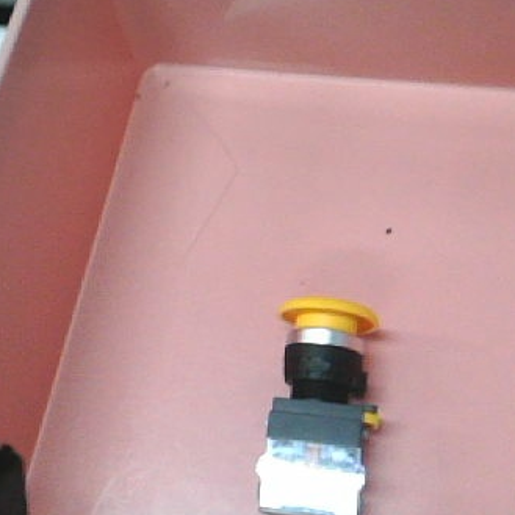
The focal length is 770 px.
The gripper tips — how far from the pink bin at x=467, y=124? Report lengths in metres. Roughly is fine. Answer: 0.27
